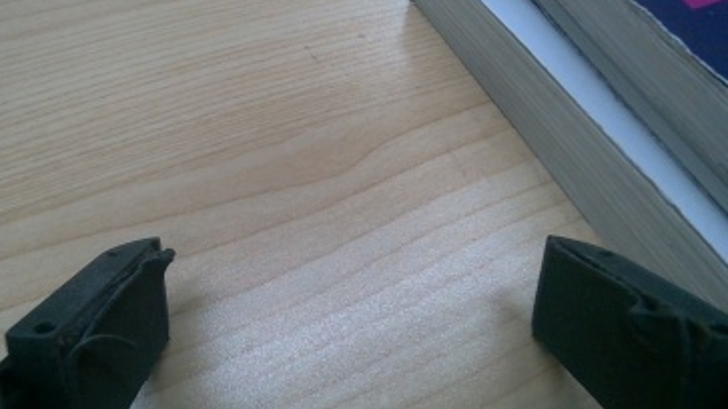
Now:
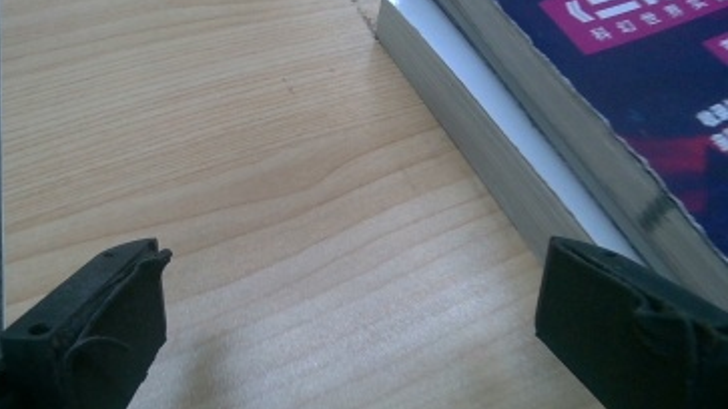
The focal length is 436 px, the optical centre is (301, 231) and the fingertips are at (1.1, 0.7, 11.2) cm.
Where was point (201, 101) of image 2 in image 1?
[211, 71]
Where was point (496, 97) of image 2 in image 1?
[568, 63]
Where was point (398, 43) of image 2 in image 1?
[439, 3]
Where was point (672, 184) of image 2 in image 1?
out of view
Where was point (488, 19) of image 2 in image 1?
out of view
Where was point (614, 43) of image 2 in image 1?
out of view
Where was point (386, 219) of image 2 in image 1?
[434, 211]
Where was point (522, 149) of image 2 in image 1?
[605, 126]
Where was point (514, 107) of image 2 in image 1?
[591, 75]
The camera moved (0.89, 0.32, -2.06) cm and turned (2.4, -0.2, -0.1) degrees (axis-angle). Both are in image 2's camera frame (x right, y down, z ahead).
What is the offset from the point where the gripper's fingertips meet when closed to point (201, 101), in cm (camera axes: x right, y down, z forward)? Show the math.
Match in image 1: (211, 71)
Lens distortion: small
Without the rotation = (211, 71) rotated by (-2.4, 0.2, 0.1) degrees = (214, 91)
Disparity in x = 214 − 201 = 13 px
Pixels from centre = 214 − 301 = -87 px
Depth = (focal length × move right − pixels from centre × move ahead) / disparity = (436 × 0.89 − (-87) × (-2.06)) / 13 = (388.04 − 179.22) / 13 = 208.82 / 13 = 16.1 cm
Right of the camera = (x − centre x) × depth / focal length = (201 − 301) × 16.1 / 436 = -3.7 cm
Down from the camera = (y − centre y) × depth / focal length = (101 − 231) × 16.1 / 436 = -4.8 cm
From the fingertips = (right, down, depth) − fingertips = (-3.7, -4.8, 16.1) − (1.1, 0.7, 11.2) = (-4.8, -5.5, 4.9) cm
Would the fingertips close on that exact spot? no
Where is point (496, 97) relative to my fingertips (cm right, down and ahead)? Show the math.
Match in image 1: (568, 63)
Lens distortion: small
Without the rotation = (568, 63) rotated by (-2.4, 0.2, 0.1) degrees = (566, 84)
Disparity in x = 566 − 496 = 70 px
Pixels from centre = 566 − 301 = 265 px
Depth = (focal length × move right − pixels from centre × move ahead) / disparity = (436 × 0.89 − 265 × (-2.06)) / 70 = (388.04 − (-545.9)) / 70 = 933.94 / 70 = 13.3 cm
Right of the camera = (x − centre x) × depth / focal length = (496 − 301) × 13.3 / 436 = 5.9 cm
Down from the camera = (y − centre y) × depth / focal length = (97 − 231) × 13.3 / 436 = -4.1 cm
From the fingertips = (right, down, depth) − fingertips = (5.9, -4.1, 13.3) − (1.1, 0.7, 11.2) = (4.8, -4.8, 2.1) cm
Would the fingertips close on that exact spot? no
